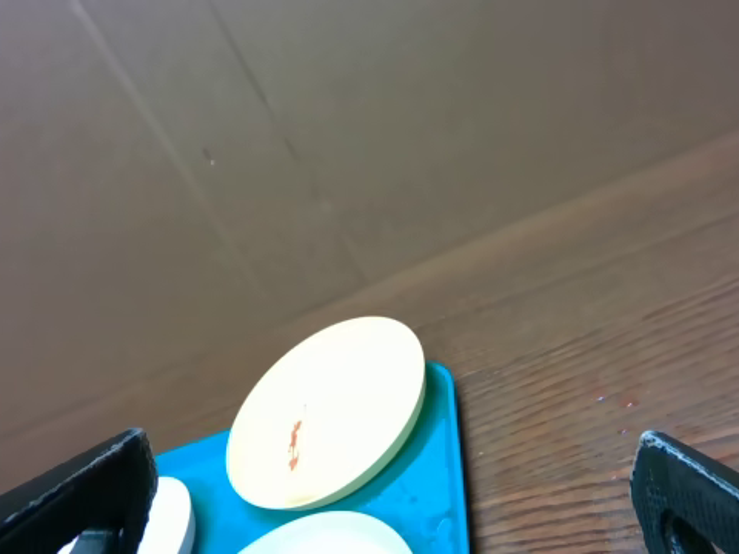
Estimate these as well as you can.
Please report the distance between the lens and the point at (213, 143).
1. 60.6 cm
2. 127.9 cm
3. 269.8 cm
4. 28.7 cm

1

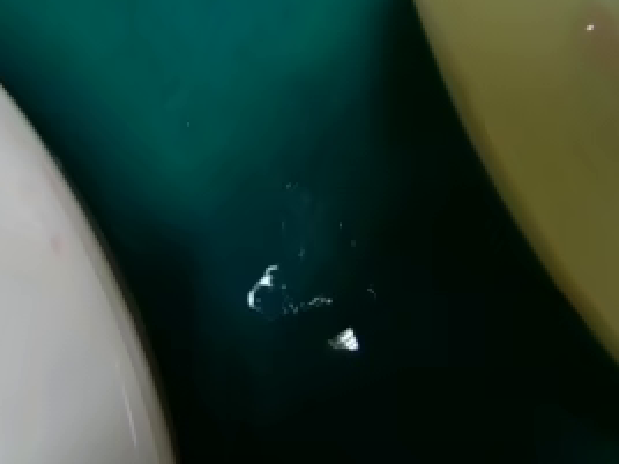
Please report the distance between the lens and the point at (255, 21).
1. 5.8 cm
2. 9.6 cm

2

